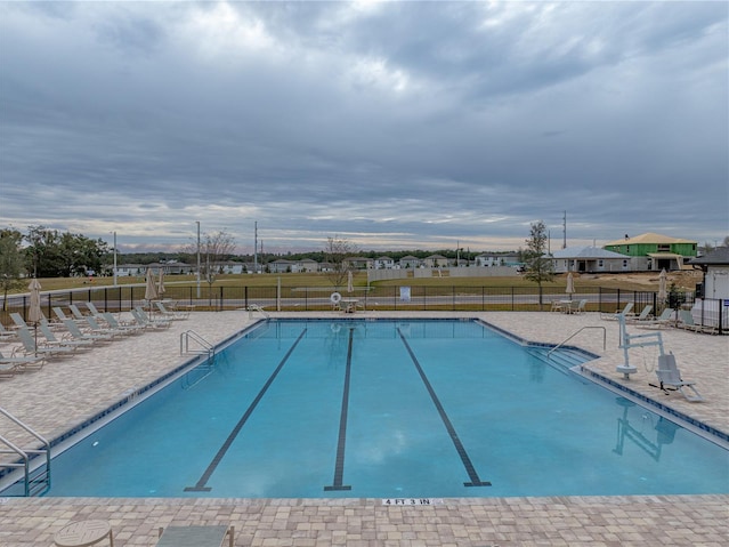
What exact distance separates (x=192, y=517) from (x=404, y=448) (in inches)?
139

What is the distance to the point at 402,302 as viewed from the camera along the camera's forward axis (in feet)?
93.7

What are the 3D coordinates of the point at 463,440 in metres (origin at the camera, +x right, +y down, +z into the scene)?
(1.55, 2.61, 7.77)

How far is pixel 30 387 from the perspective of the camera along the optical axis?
9352 millimetres

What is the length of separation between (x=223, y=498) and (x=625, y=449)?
577cm

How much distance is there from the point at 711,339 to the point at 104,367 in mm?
17178

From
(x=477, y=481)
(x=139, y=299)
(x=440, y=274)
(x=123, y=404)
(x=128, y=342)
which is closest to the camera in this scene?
(x=477, y=481)

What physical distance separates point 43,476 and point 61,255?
82.8 m

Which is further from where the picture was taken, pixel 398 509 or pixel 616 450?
pixel 616 450

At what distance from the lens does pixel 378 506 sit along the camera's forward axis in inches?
193

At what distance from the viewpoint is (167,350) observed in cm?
1368

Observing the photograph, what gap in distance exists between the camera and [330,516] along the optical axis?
15.3ft

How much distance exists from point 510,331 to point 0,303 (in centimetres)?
3188

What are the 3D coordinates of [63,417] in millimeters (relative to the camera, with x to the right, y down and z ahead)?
(-4572, 2185, 7526)

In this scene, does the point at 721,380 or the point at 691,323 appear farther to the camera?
the point at 691,323

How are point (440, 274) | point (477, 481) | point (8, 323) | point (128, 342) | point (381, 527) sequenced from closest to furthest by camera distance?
point (381, 527) < point (477, 481) < point (128, 342) < point (8, 323) < point (440, 274)

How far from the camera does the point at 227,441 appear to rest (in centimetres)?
776

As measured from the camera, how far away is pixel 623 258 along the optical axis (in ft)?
226

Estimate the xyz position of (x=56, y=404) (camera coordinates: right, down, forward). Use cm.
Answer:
(-509, 217, 820)

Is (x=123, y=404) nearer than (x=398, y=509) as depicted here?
No

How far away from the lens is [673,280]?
44499 mm

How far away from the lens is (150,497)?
5.65m

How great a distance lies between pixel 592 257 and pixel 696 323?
5246 centimetres
